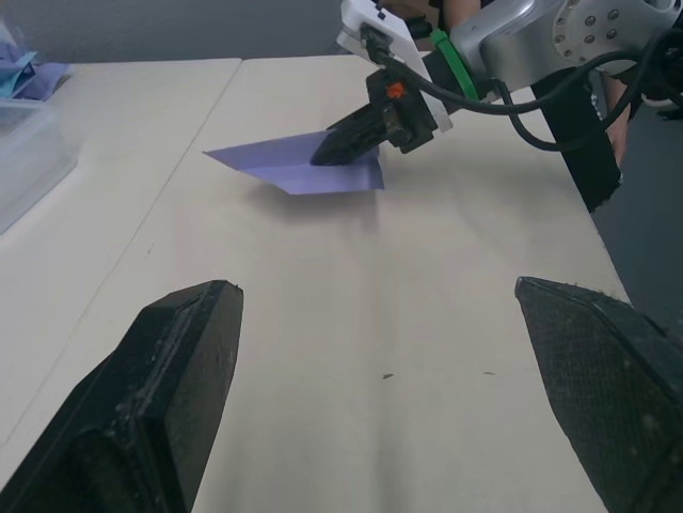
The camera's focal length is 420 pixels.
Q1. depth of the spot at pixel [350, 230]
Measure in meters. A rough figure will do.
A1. The spot at pixel [350, 230] sits about 0.34 m away.

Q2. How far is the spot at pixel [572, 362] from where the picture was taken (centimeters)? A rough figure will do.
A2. Estimated at 8 cm.

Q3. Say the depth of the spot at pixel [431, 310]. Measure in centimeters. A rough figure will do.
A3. It's about 28 cm away.

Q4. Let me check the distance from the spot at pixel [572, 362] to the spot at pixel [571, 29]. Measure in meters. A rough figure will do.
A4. 0.27 m

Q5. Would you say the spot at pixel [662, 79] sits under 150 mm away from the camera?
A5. no

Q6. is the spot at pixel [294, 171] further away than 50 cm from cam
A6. no

